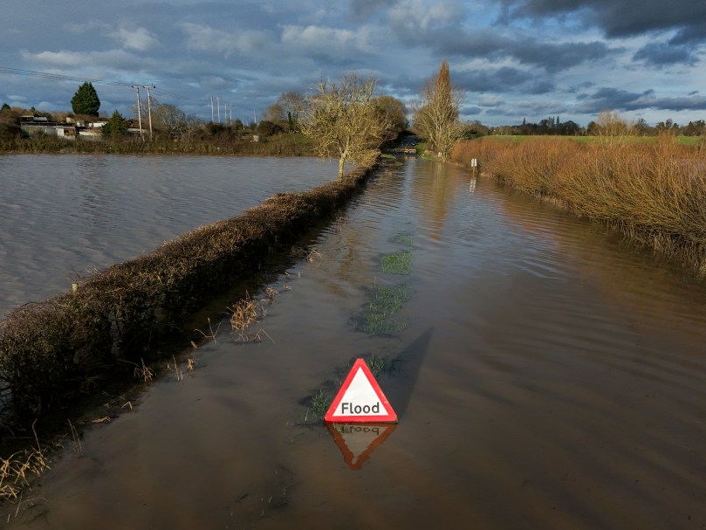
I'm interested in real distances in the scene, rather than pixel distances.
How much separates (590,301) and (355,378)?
627 cm

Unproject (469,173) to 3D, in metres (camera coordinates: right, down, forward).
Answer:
(10.85, -8.48, 44.24)

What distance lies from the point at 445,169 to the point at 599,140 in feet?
73.5

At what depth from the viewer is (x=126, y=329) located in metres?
6.06

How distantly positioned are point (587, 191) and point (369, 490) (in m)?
17.4

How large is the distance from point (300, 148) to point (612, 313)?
195 feet

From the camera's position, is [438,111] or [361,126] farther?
[438,111]

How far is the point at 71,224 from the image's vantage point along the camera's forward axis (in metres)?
15.3

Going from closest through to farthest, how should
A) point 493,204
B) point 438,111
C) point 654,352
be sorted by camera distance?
point 654,352 → point 493,204 → point 438,111

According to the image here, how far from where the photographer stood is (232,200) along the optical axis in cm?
2197

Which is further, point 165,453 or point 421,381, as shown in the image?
point 421,381

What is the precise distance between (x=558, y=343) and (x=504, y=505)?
3.81 metres

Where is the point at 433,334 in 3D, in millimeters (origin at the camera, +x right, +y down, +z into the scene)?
(1235, 1069, 7352)

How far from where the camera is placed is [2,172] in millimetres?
30546

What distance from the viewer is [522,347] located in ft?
22.8

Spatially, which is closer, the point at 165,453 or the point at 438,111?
the point at 165,453

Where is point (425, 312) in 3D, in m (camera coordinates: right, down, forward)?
(1.26, 0.82, 8.33)

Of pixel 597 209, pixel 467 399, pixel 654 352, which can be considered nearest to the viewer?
pixel 467 399

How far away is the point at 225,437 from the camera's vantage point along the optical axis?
473 cm

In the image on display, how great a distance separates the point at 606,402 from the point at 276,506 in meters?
3.91

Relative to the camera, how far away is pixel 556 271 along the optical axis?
1138 centimetres

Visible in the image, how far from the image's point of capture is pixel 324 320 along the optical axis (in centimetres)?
780

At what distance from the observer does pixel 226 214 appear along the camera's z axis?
58.9 feet
